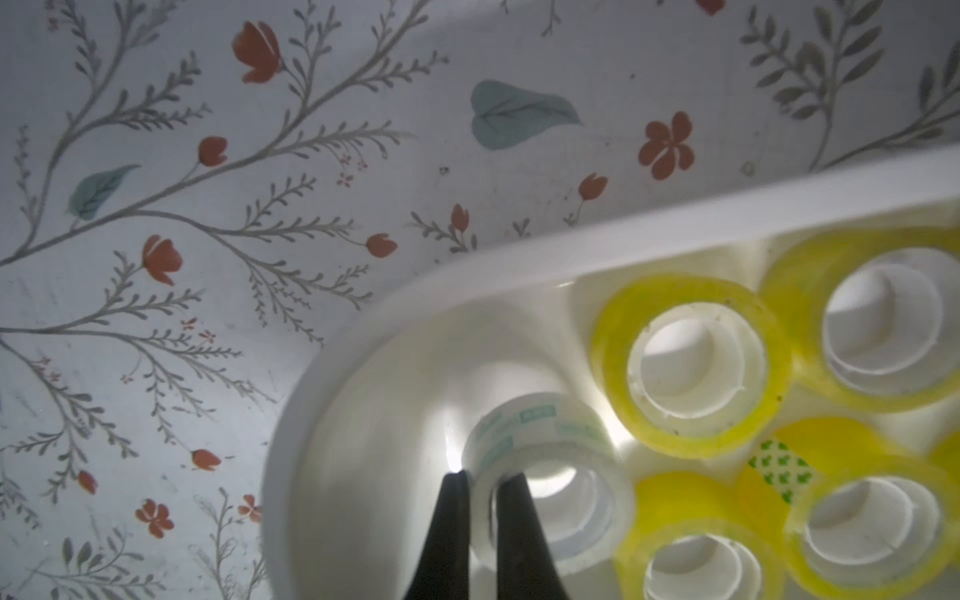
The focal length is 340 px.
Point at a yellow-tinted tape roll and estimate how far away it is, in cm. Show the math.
Pixel: (655, 294)
Endpoints: (614, 408), (772, 313)
Size in the image = sqrt((772 - 614)**2 + (408 - 313)**2) = 184 px
Real size ~ 4.7 cm
Depth = focal length * real size / size in the image = 340 * 4.7 / 184 = 8.7 cm
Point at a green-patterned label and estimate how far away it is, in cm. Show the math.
Pixel: (781, 467)
Endpoints: (767, 483), (795, 452)
Size in the image = sqrt((795 - 767)**2 + (483 - 452)**2) = 42 px
Real size ~ 1.2 cm
Depth = focal length * real size / size in the image = 340 * 1.2 / 42 = 9.7 cm
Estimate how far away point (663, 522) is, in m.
0.095
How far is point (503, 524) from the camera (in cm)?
7.4
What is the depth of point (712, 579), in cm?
11.1
